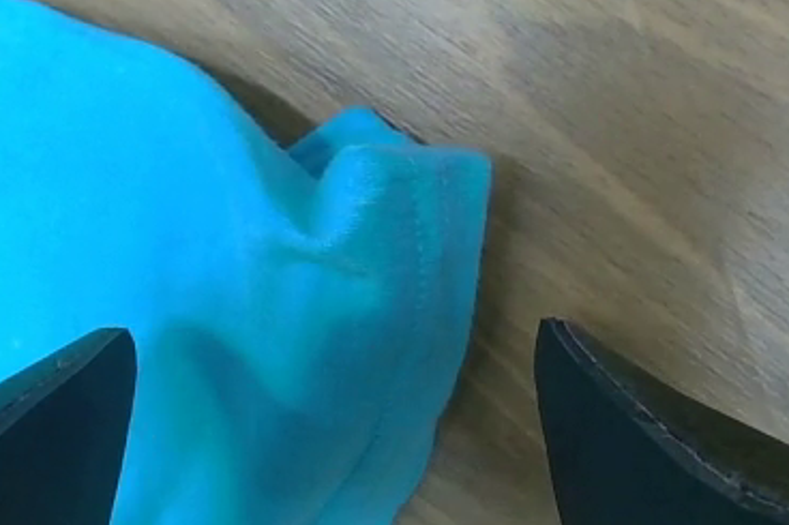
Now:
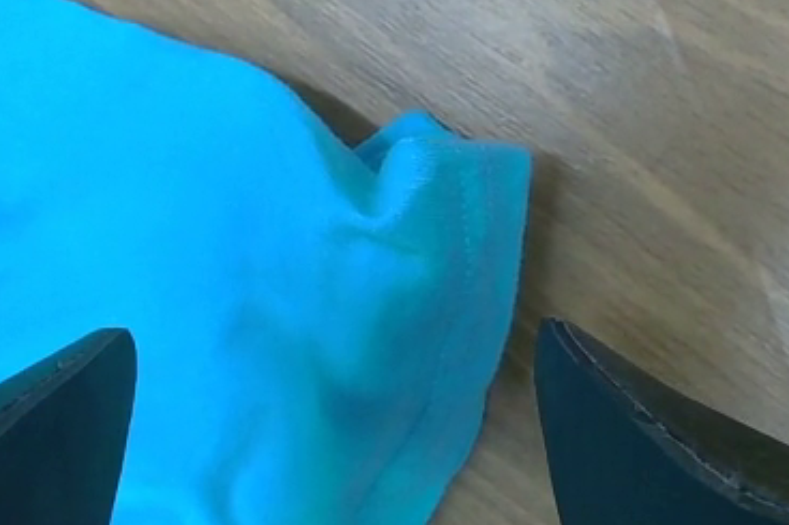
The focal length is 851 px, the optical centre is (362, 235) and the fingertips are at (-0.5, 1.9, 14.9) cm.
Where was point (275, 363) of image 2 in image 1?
[203, 390]
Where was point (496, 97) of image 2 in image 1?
[448, 92]
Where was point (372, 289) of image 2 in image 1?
[313, 312]
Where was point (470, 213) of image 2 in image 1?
[424, 230]
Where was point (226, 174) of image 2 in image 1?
[144, 177]
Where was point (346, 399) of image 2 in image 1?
[284, 430]
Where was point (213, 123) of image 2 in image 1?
[128, 118]
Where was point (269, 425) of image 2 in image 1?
[197, 460]
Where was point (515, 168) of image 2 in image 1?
[474, 179]
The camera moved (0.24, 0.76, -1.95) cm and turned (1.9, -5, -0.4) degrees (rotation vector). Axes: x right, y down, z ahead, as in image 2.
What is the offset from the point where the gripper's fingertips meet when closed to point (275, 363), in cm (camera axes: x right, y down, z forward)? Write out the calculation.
In image 1: (203, 390)
Lens distortion: small
Corrected for the turn = (203, 390) rotated by (-1.9, 5, 0.4) degrees = (277, 416)
Shift in y = 416 - 363 = 53 px
Pixels from centre = 416 - 235 = 181 px
Depth = (focal length * move down - pixels from centre * move ahead) / shift = (851 * 0.76 - 181 * (-1.95)) / 53 = (646.76 - (-352.95)) / 53 = 999.71 / 53 = 18.9 cm
Right of the camera = (x - centre x) * depth / focal length = (275 - 362) * 18.9 / 851 = -1.9 cm
Down from the camera = (y - centre y) * depth / focal length = (363 - 235) * 18.9 / 851 = 2.8 cm
From the fingertips = (right, down, depth) - fingertips = (-1.9, 2.8, 18.9) - (-0.5, 1.9, 14.9) = (-1.4, 0.9, 4.0) cm
Is that point where the fingertips would close? no
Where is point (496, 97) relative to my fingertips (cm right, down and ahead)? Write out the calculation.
In image 1: (448, 92)
Lens distortion: small
Corrected for the turn = (448, 92) rotated by (-1.9, 5, 0.4) degrees = (524, 120)
Shift in x = 524 - 496 = 28 px
Pixels from centre = 524 - 362 = 162 px
Depth = (focal length * move right - pixels from centre * move ahead) / shift = (851 * 0.24 - 162 * (-1.95)) / 28 = (204.24 - (-315.9)) / 28 = 520.14 / 28 = 18.6 cm
Right of the camera = (x - centre x) * depth / focal length = (496 - 362) * 18.6 / 851 = 2.9 cm
Down from the camera = (y - centre y) * depth / focal length = (97 - 235) * 18.6 / 851 = -3.0 cm
From the fingertips = (right, down, depth) - fingertips = (2.9, -3.0, 18.6) - (-0.5, 1.9, 14.9) = (3.4, -4.9, 3.7) cm
Is that point where the fingertips would close? no
